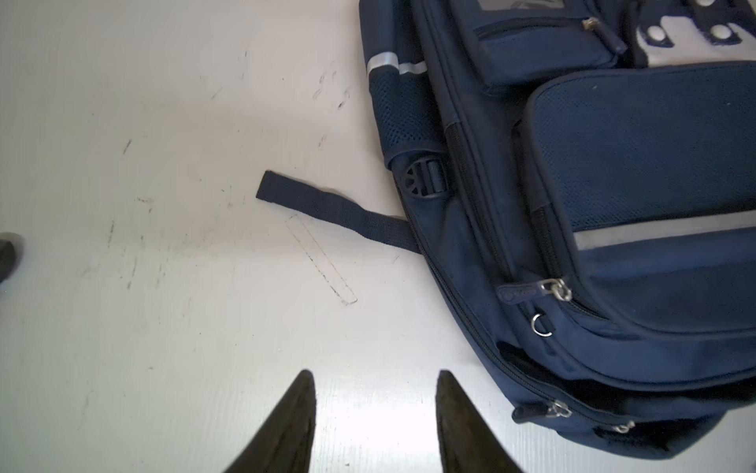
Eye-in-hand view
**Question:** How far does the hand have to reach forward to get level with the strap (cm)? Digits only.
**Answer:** 16.0

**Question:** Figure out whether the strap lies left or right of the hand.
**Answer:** left

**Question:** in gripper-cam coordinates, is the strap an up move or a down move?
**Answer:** up

